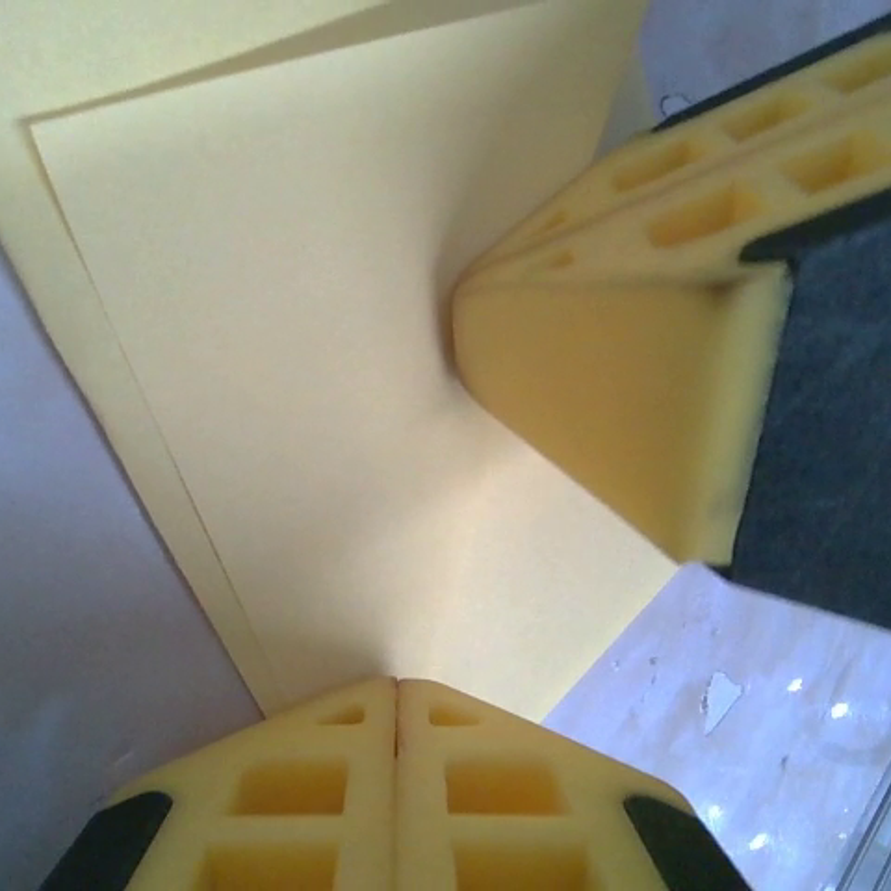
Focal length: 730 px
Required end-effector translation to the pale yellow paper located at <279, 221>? Left 0.013m, up 0.060m, forward 0.012m
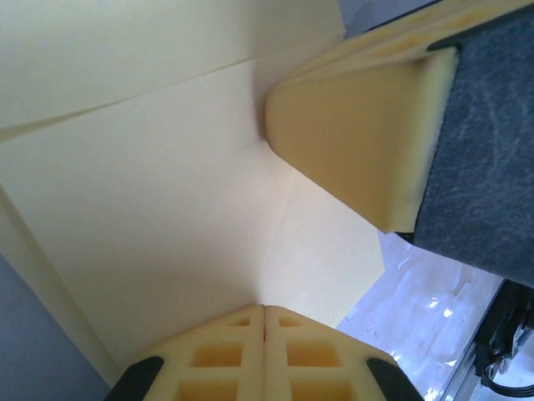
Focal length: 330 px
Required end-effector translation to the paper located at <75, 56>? Left 0.032m, up 0.070m, back 0.009m
